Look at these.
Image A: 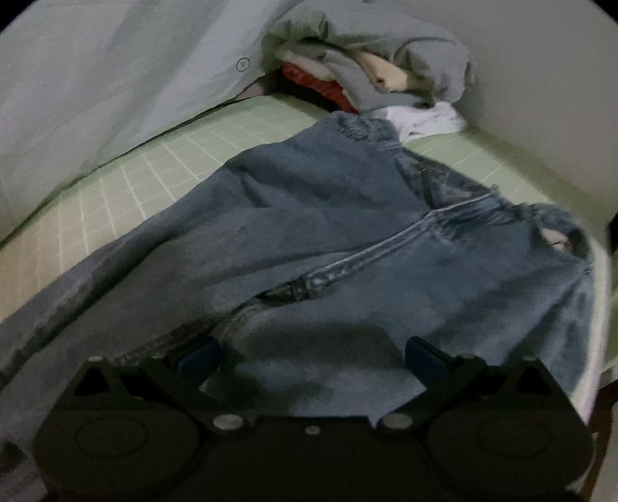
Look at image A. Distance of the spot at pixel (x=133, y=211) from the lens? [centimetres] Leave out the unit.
27.8
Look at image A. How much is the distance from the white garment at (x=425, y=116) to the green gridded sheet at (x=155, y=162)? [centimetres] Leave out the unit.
39.8
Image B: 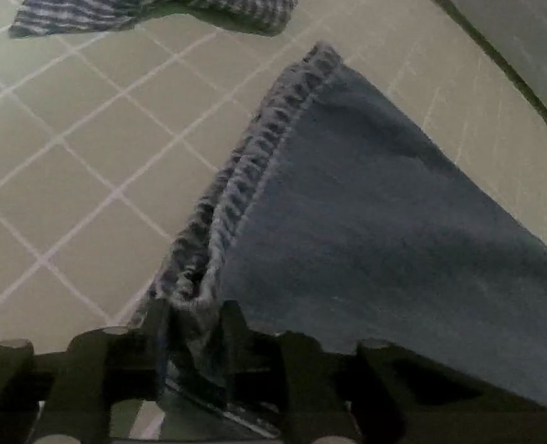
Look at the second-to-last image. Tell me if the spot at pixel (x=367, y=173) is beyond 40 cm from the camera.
Nope.
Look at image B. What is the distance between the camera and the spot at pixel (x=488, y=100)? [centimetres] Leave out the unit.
45.1
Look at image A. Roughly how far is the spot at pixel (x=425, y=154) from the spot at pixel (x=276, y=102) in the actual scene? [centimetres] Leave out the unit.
30.7
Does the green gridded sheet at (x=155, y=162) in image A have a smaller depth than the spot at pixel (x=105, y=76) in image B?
Nope.
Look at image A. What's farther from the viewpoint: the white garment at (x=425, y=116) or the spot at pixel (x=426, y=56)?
white garment at (x=425, y=116)
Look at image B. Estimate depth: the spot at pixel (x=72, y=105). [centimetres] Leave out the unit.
21.4
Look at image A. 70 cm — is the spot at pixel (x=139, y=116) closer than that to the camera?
Yep.
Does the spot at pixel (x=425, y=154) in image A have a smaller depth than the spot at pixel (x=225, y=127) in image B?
Nope.
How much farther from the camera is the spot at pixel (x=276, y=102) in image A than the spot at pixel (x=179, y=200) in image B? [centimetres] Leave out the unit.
27.0
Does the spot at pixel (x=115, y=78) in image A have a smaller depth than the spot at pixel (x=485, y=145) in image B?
Yep.
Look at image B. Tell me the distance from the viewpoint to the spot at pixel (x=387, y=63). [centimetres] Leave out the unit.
37.9
